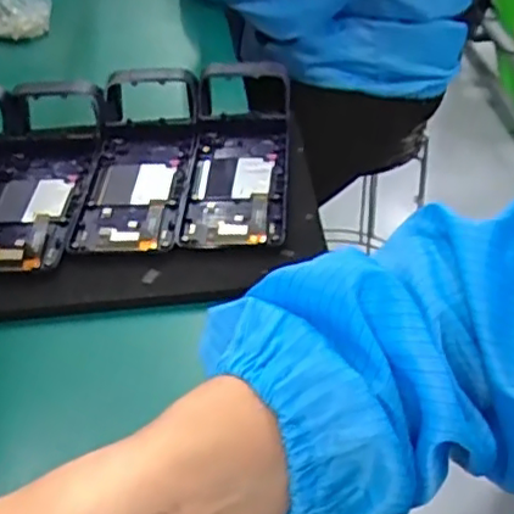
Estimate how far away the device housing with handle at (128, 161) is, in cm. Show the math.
Endpoints: (160, 68), (119, 252)
Actual size ≈ 15.2 cm
Apparent size = sqrt((160 - 119)^2 + (252 - 68)^2) = 189 px
Focal length ≈ 730 px
Distance from the camera = focal length * actual size / apparent size = 730 * 15.2 / 189 = 58.7 cm
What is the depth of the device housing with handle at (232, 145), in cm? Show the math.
Endpoints: (239, 63), (230, 247)
Actual size ≈ 14.8 cm
Apparent size = sqrt((239 - 230)^2 + (247 - 63)^2) = 184 px
Distance from the camera = focal length * actual size / apparent size = 730 * 14.8 / 184 = 58.7 cm
